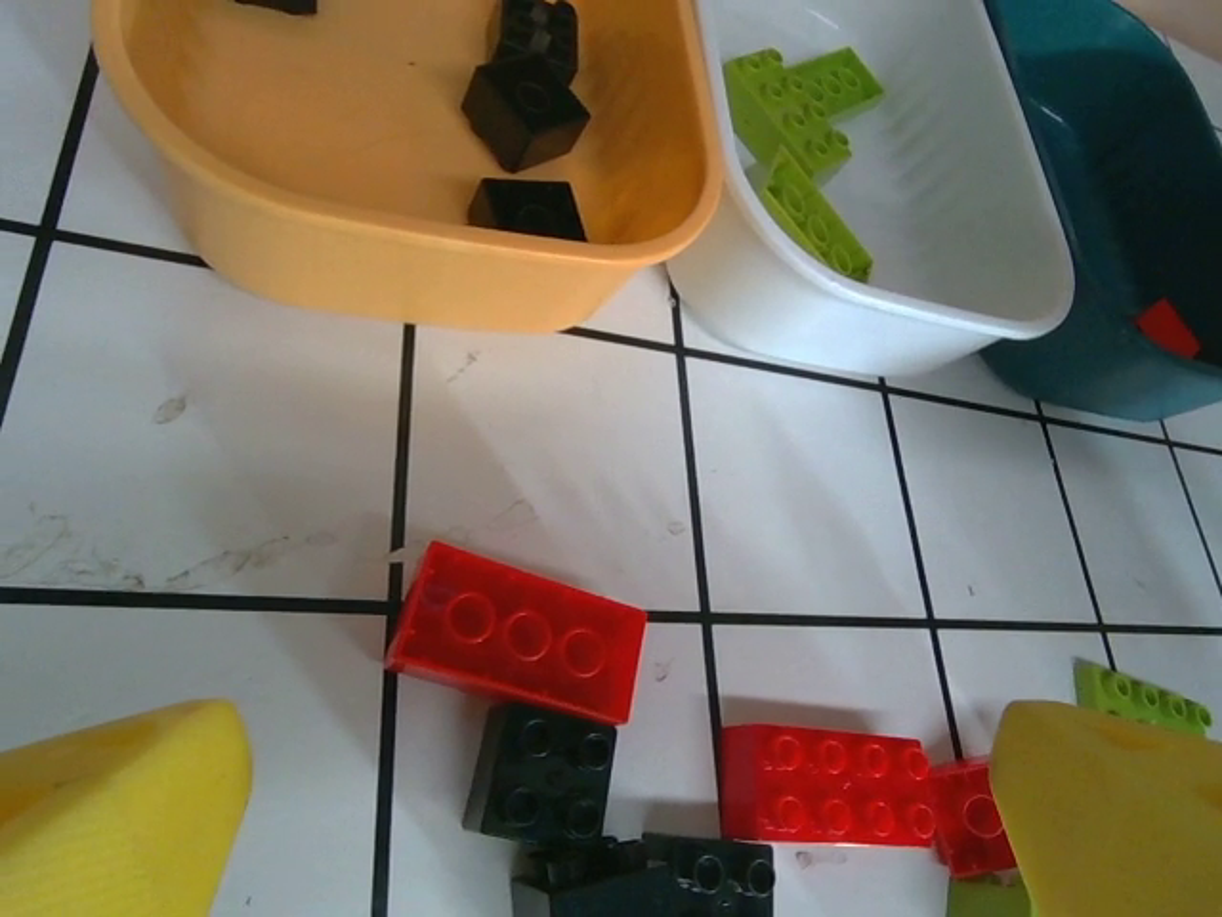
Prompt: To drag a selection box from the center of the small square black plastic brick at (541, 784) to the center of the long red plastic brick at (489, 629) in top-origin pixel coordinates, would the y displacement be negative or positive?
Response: negative

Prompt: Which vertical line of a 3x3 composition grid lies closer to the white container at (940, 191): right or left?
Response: right

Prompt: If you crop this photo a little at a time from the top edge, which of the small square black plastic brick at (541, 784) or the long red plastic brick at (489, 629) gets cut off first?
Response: the long red plastic brick

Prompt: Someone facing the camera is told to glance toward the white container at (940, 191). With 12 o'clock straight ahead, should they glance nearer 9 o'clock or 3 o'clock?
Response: 9 o'clock

